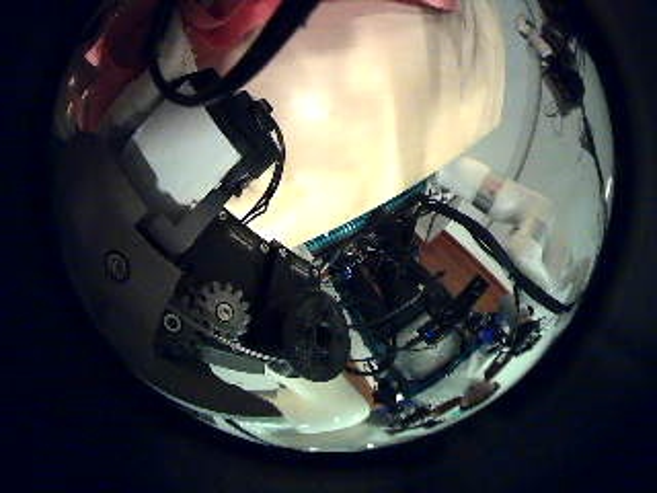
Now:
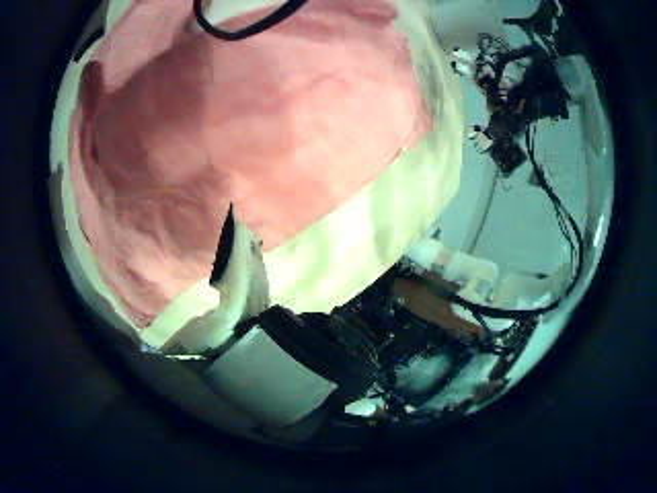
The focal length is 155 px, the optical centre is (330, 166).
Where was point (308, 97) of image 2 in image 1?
out of view
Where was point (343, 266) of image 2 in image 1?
[356, 117]
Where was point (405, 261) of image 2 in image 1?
[436, 191]
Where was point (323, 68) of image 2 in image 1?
out of view
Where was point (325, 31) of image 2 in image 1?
out of view
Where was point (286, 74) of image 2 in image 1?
out of view
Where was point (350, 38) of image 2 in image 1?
out of view
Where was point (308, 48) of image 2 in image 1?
out of view
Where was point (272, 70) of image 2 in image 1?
out of view
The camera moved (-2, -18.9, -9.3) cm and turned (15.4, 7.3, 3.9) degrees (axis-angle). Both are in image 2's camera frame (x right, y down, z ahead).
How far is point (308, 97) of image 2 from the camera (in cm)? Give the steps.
In image 1: out of view, so can't triangulate
Estimated depth ≈ 14.8 cm
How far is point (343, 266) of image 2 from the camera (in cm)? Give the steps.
In image 1: (356, 117)
Lens distortion: too large to triangulate
Estimated depth ≈ 25.2 cm
